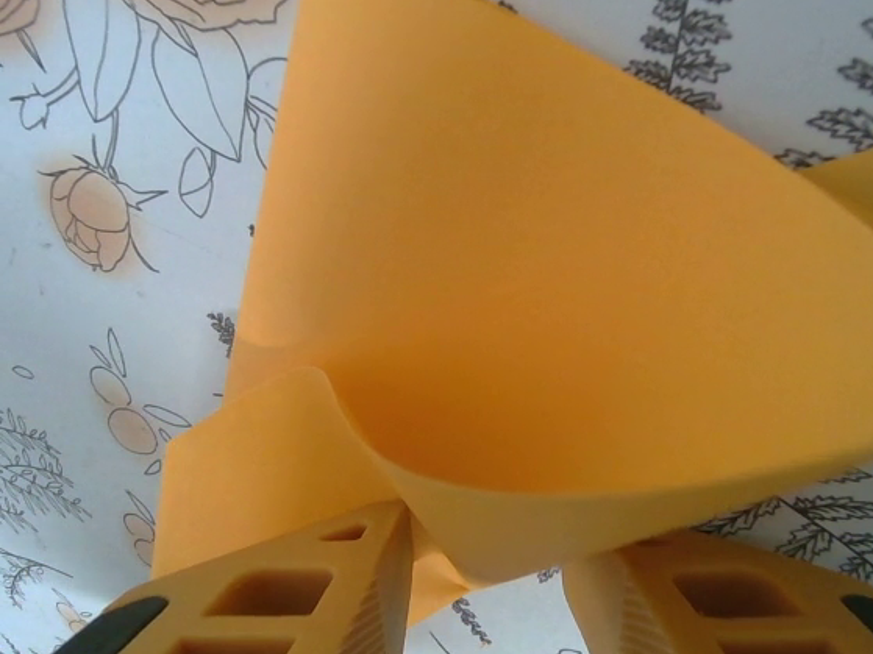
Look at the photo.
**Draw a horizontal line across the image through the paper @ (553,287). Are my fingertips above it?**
No.

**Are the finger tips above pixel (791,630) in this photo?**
Yes.

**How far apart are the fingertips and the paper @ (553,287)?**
Roughly 4.4 centimeters.

